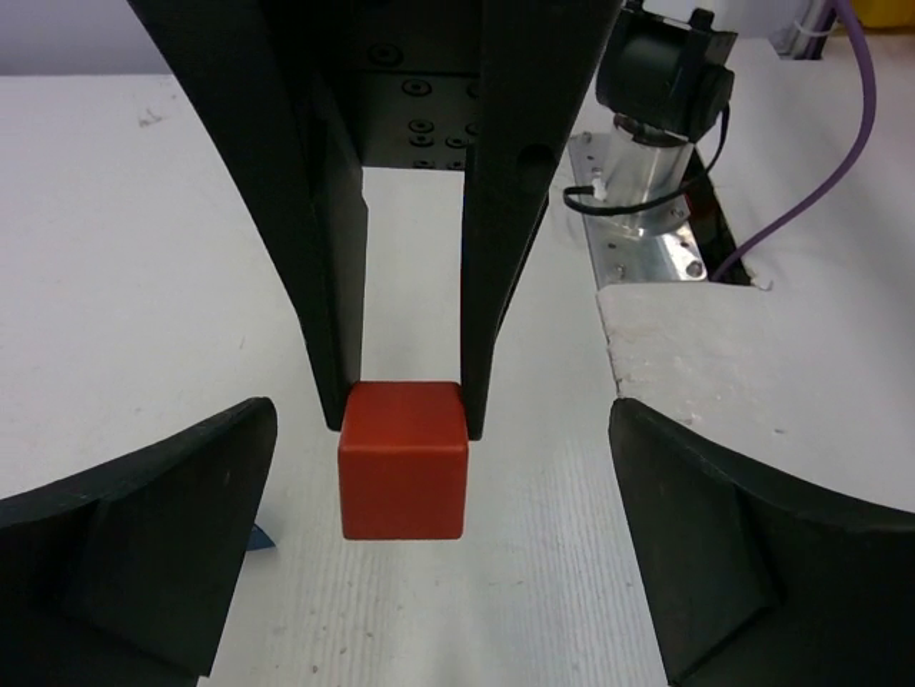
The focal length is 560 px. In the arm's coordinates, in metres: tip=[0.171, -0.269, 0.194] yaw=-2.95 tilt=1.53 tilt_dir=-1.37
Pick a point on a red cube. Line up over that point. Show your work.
Red cube: pixel (405, 447)
Where the gripper would land: (435, 440)
Error right in the picture ≈ -0.005 m
Error up in the picture ≈ -0.010 m
Picture right, in the arm's axes = (cos(yaw), sin(yaw)) = (cos(-2.95), sin(-2.95)) = (-0.982, -0.190)
Picture up, in the arm's axes = (-sin(yaw), cos(yaw)) = (0.190, -0.982)
Move = error right × picture right + error up × picture up = -0.005 × (-0.982, -0.190) + (-0.010) × (0.190, -0.982) = (0.003, 0.011) m
New position = tip + move = (0.171, -0.269) + (0.003, 0.011) = (0.174, -0.258) m
Distance to move = √(0.003² + 0.011²) = 0.011 m
Lined up before the move (within 0.02 m)? 0.011 < 0.02, so yes
